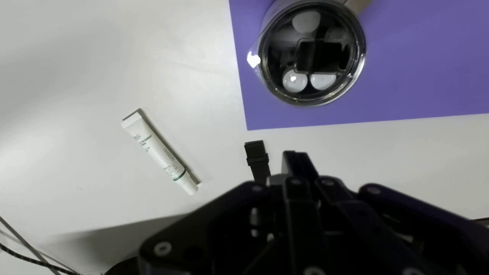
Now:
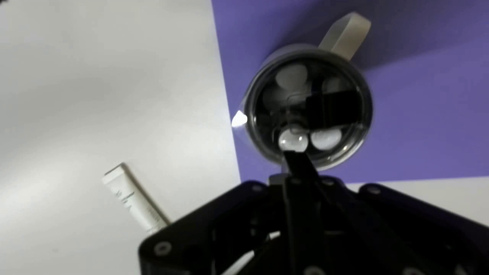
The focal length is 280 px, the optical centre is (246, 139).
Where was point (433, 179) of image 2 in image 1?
[411, 119]
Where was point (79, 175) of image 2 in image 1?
[99, 120]
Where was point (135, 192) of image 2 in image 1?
[152, 135]
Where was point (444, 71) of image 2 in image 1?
[429, 23]
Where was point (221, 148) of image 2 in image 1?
[229, 94]
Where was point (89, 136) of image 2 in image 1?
[107, 84]
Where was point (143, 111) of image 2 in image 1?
[157, 60]
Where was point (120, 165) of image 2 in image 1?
[137, 111]
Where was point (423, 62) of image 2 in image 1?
[411, 14]
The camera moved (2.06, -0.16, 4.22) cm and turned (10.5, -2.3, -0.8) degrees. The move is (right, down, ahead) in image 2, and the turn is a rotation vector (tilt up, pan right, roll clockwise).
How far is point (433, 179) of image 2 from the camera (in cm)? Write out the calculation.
In image 1: (411, 119)
Lens distortion: small
Without the rotation = (411, 119) rotated by (-10.5, 2.3, 0.8) degrees = (427, 173)
Disparity in x = 427 - 433 = -6 px, too small to triangulate
Estimated depth ≈ 29.4 cm
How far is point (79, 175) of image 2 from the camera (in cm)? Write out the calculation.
In image 1: (99, 120)
Lens distortion: small
Without the rotation = (99, 120) rotated by (-10.5, 2.3, 0.8) degrees = (112, 169)
Disparity in x = 112 - 79 = 33 px
Pixels from centre = 112 - 246 = -134 px
Depth = (focal length × move right - pixels from centre × move ahead) / disparity = (280 × 2.06 - (-134) × 4.22) / 33 = (576.8 - (-565.48)) / 33 = 1142.28 / 33 = 34.6 cm
